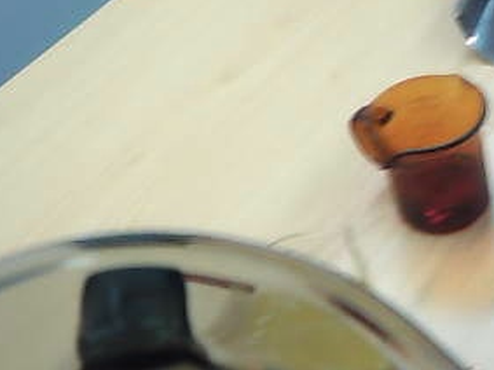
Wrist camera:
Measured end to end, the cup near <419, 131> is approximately 77 millimetres.
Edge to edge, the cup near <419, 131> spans 51 millimetres.
